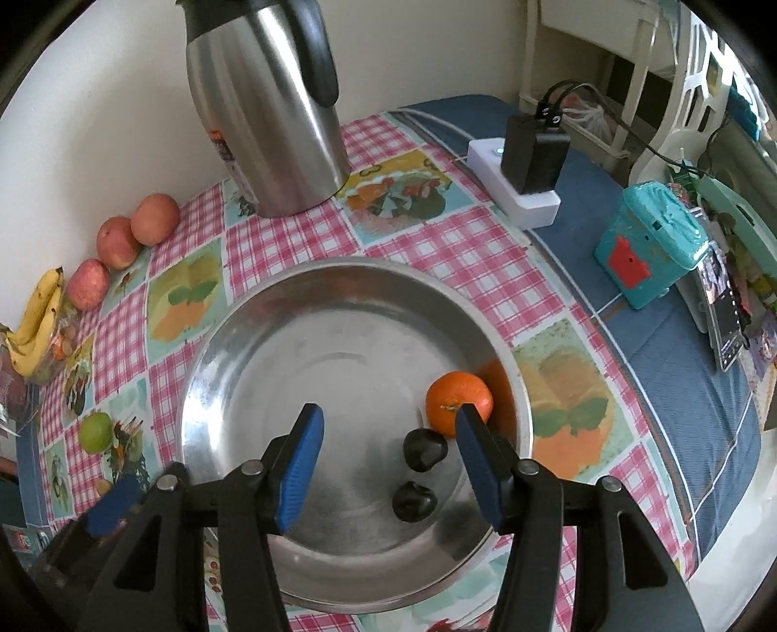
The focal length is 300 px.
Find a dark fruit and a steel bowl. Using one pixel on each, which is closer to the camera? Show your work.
Dark fruit: at (425, 446), depth ≈ 16.4 cm
Steel bowl: at (354, 336), depth ≈ 21.5 cm
Comparison: 16.4 < 21.5
Closer: dark fruit
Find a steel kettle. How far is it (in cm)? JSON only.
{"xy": [246, 99], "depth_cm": 16.3}
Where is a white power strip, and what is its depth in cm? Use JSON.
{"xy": [530, 211], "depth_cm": 22.1}
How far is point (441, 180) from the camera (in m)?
0.272
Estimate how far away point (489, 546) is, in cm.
12.3
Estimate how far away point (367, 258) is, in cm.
20.3
